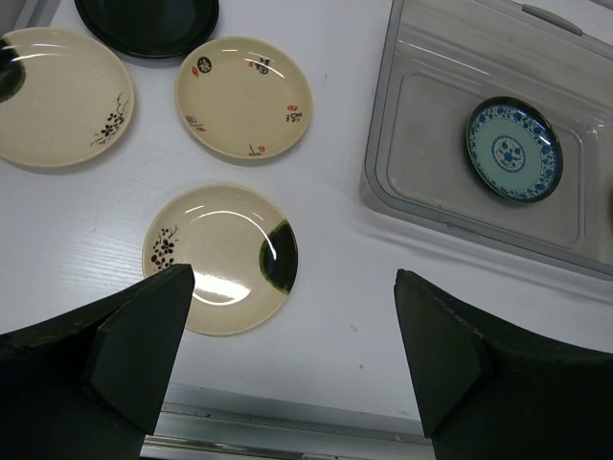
Is the patched cream plate @ x=215, y=256 sitting left or right of the fingertips? -> Confirmed: left.
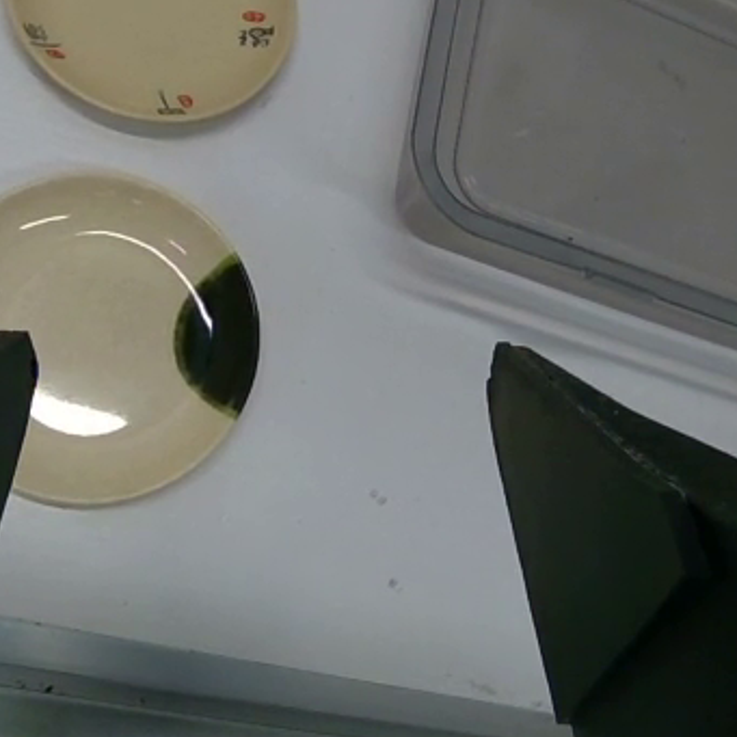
Is the patched cream plate @ x=91, y=336 sitting left or right of the fingertips? -> Confirmed: left.
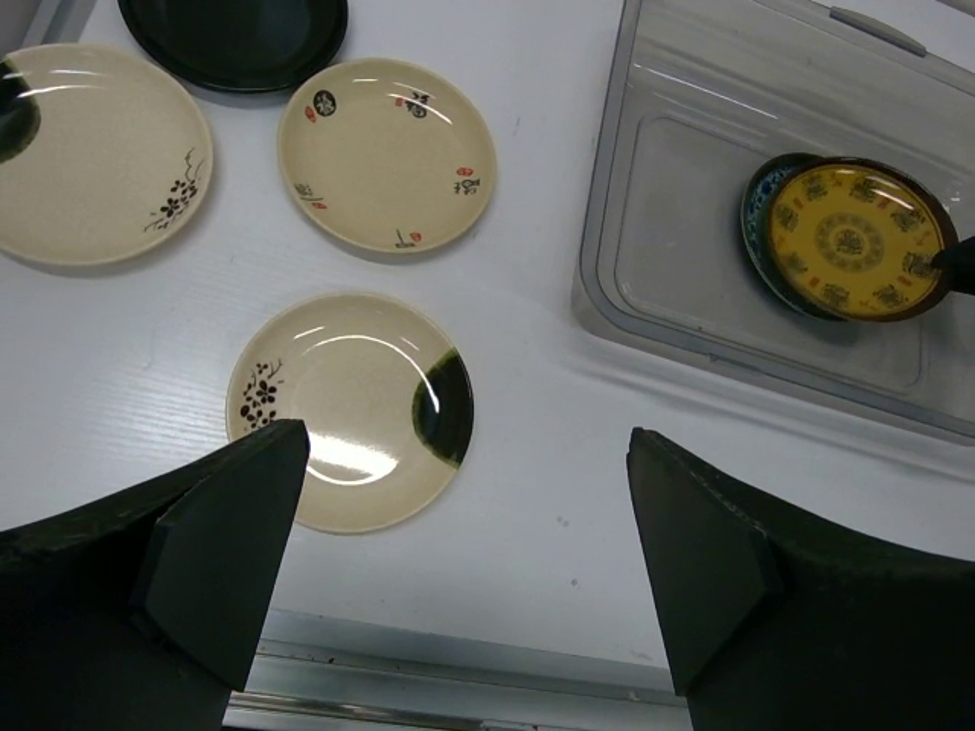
Is the black plate @ x=229, y=25 sitting left or right of the fingertips? -> Confirmed: left.
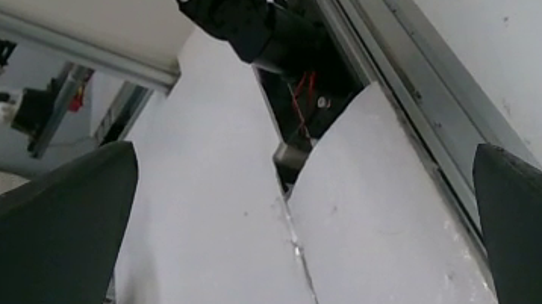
Is the rail @ x=401, y=52 sitting left or right of the fingertips? -> Confirmed: right.
